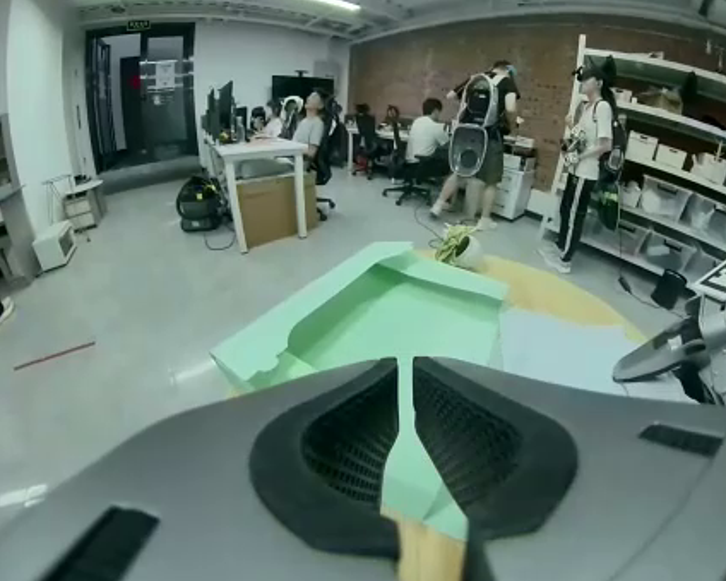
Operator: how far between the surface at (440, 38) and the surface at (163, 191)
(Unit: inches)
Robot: 179.3
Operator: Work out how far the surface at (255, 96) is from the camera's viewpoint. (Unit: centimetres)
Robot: 357.6
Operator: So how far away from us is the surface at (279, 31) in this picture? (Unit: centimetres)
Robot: 305.1
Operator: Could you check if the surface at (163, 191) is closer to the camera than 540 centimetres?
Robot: yes
